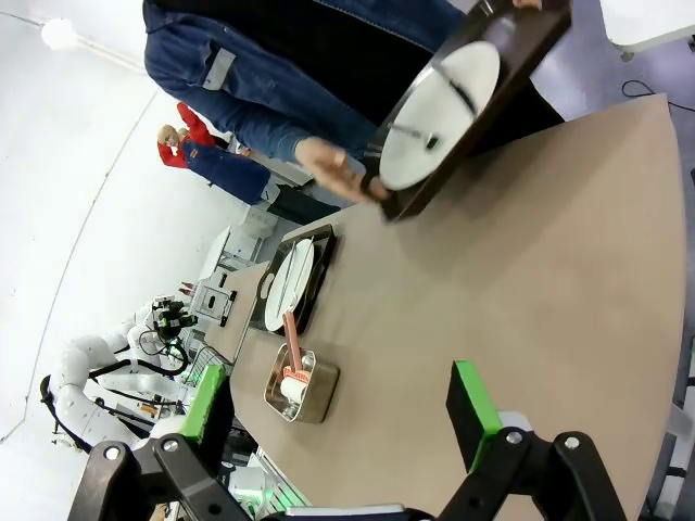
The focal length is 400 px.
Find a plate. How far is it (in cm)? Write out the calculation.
Pixel: (302, 261)
Opposite edges: (271, 330), (307, 239)
Apparent size = √((307 - 271)² + (330 - 239)²) = 98 px
Actual size ≈ 25.1 cm
Distance = focal length · actual size / apparent size = 400 · 25.1 / 98 = 102.4 cm
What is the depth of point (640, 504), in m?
0.201
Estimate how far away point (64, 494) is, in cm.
344.4
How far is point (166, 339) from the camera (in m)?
1.198
